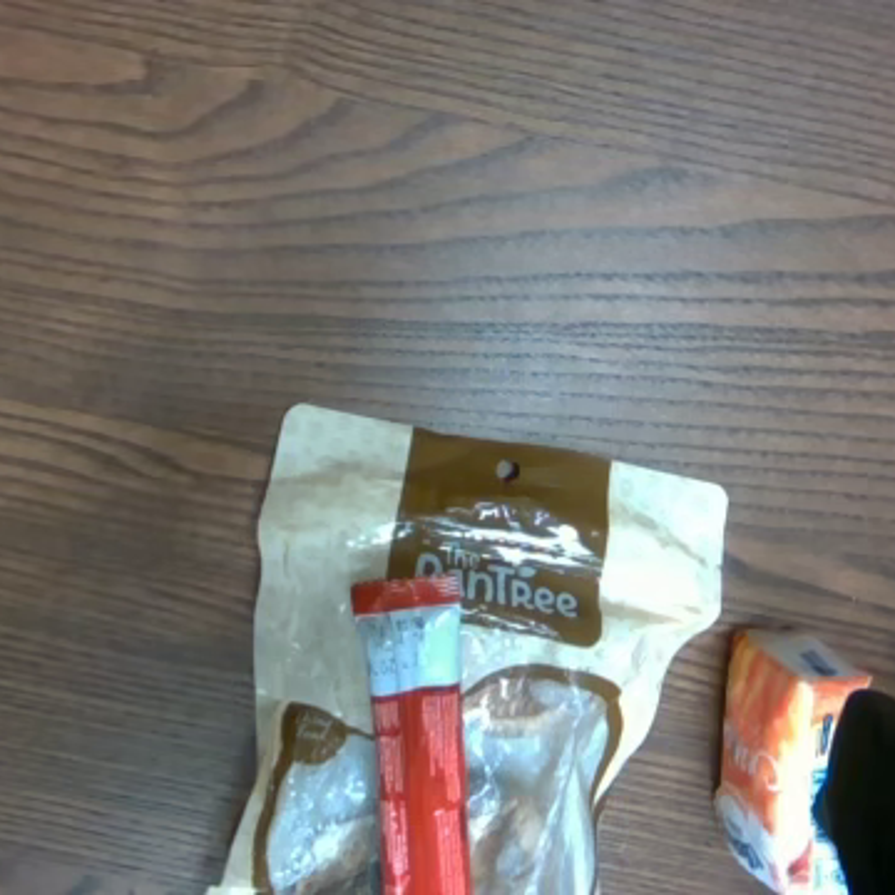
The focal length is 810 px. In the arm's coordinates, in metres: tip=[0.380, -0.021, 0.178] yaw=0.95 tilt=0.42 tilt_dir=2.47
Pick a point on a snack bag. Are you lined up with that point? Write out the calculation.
Snack bag: pixel (575, 535)
Where the gripper would land: (377, 537)
Gap right in the picture ≈ 0.065 m
Gap up in the picture ≈ 0.001 m
Picture right, in the arm's axes = (cos(yaw), sin(yaw)) = (cos(0.95), sin(0.95)) = (0.582, 0.813)
Picture up, in the arm's axes = (-sin(yaw), cos(yaw)) = (-0.813, 0.582)
Move = gap right * picture right + gap up * picture up = 0.065 * (0.582, 0.813) + 0.001 * (-0.813, 0.582) = (0.037, 0.053) m
New position = tip + move = (0.380, -0.021) + (0.037, 0.053) = (0.417, 0.032) m
Distance to move = sqrt(0.037^2 + 0.053^2) = 0.065 m
Lined up (within 0.02 m)? 0.065 >= 0.02, so no
